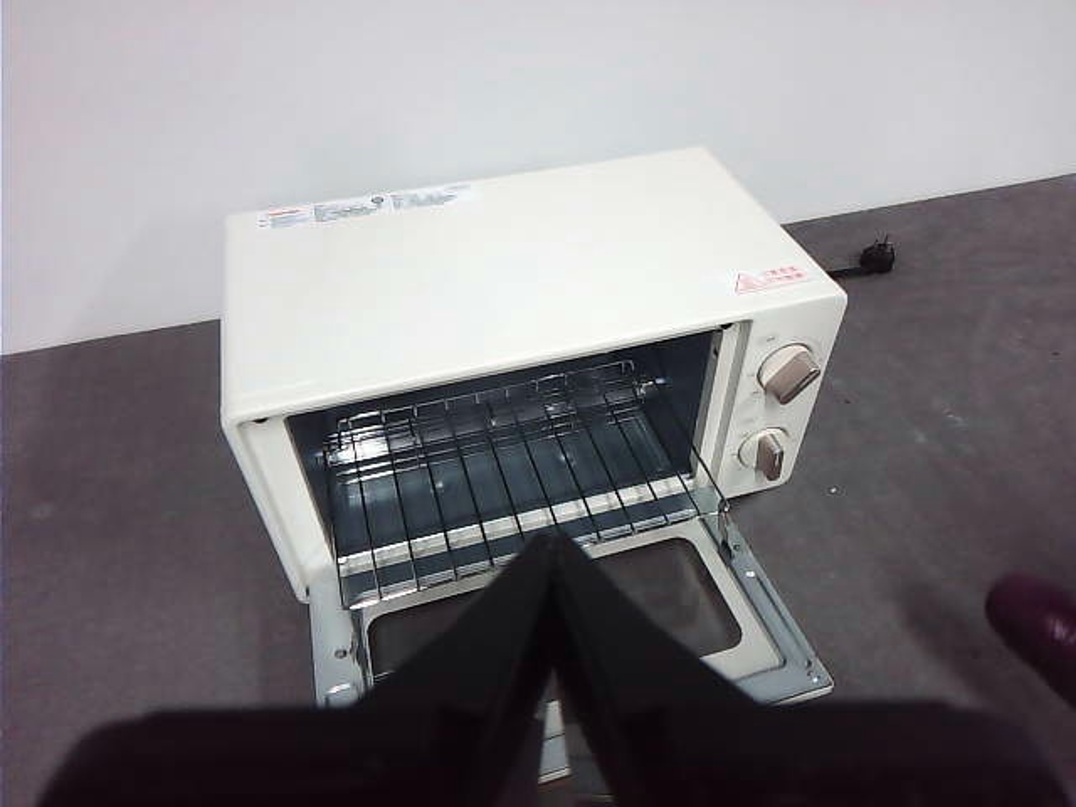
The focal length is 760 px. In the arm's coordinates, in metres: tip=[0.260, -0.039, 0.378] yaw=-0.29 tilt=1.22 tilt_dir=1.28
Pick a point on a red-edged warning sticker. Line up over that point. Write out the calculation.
Red-edged warning sticker: at (782, 276)
Where the gripper would land: below the picture
Error right in the picture ≈ 0.138 m
Error up in the picture ≈ 0.326 m
Picture right, in the arm's axes = (cos(yaw), sin(yaw)) = (cos(-0.29), sin(-0.29)) = (0.958, -0.286)
Picture up, in the arm's axes = (-sin(yaw), cos(yaw)) = (0.286, 0.958)
Move = error right · picture right + error up · picture up = 0.138 · (0.958, -0.286) + 0.326 · (0.286, 0.958) = (0.225, 0.273) m
Target = tip + move = (0.260, -0.039) + (0.225, 0.273) = (0.485, 0.234) m
Distance to move = √(0.225² + 0.273²) = 0.354 m
Already lined up (within 0.02 m)? 0.354 ≥ 0.02, so no
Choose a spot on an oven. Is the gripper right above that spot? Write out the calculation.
Oven: at (468, 369)
Where the gripper would land: below the picture
Error right in the picture ≈ -0.045 m
Error up in the picture ≈ 0.246 m
Picture right, in the arm's axes = (cos(yaw), sin(yaw)) = (cos(-0.29), sin(-0.29)) = (0.958, -0.286)
Picture up, in the arm's axes = (-sin(yaw), cos(yaw)) = (0.286, 0.958)
Move = error right · picture right + error up · picture up = -0.045 · (0.958, -0.286) + 0.246 · (0.286, 0.958) = (0.027, 0.249) m
Target = tip + move = (0.260, -0.039) + (0.027, 0.249) = (0.287, 0.210) m
Distance to move = √(0.027² + 0.249²) = 0.250 m
Lined up (within 0.02 m)? 0.250 ≥ 0.02, so no
